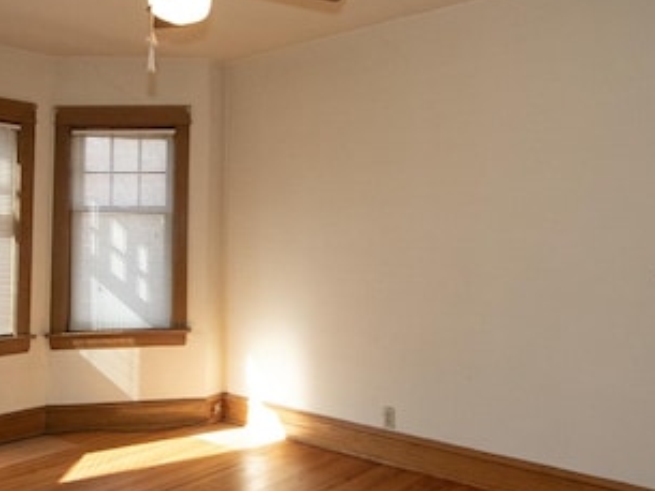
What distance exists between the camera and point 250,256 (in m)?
4.69

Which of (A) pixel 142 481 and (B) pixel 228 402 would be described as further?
(B) pixel 228 402

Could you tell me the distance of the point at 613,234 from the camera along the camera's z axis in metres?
3.13

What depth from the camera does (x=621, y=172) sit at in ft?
10.2

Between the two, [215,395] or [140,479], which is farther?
[215,395]

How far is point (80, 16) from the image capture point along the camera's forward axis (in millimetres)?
3758

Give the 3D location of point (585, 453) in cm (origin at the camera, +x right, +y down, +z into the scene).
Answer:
(128, 104, 321)

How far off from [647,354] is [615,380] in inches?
7.8

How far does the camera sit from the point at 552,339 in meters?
3.31

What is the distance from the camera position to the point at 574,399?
3.24 meters

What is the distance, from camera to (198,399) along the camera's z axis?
4.69m

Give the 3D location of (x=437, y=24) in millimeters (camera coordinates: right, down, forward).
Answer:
(630, -1276, 3732)

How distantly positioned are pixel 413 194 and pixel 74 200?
8.05 feet

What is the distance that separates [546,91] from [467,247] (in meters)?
0.92

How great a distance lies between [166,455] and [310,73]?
2662 millimetres

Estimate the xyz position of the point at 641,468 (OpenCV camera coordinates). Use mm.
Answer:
(1480, 1056, 3049)

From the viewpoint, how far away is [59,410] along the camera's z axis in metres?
4.55

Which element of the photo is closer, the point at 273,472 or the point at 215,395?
the point at 273,472

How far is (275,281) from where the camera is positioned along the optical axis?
4533mm

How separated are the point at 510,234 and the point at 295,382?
1.84m

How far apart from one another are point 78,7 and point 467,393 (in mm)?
3086
